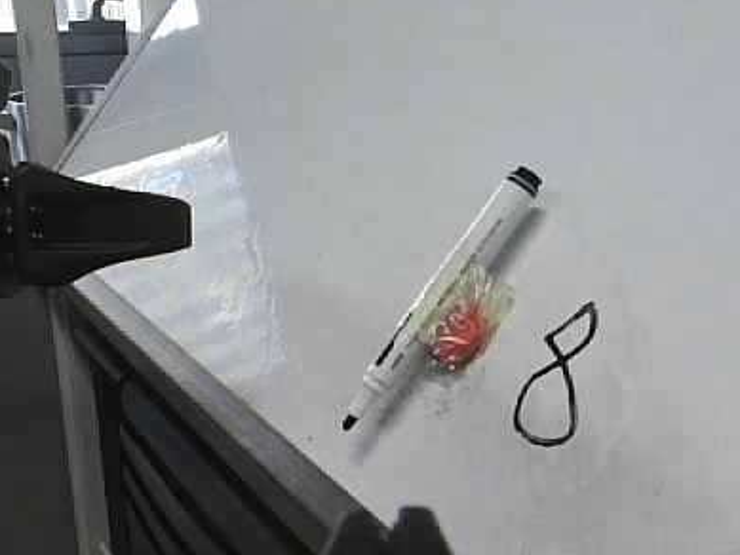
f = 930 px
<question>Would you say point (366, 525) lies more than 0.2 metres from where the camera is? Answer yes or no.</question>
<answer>No</answer>
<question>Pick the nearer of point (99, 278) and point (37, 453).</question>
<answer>point (99, 278)</answer>
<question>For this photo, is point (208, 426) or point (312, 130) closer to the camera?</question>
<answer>point (208, 426)</answer>
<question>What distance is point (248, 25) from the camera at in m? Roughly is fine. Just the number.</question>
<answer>0.76</answer>
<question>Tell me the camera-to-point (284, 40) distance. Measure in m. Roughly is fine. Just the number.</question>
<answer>0.70</answer>
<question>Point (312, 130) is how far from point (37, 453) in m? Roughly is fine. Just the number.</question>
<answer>0.68</answer>
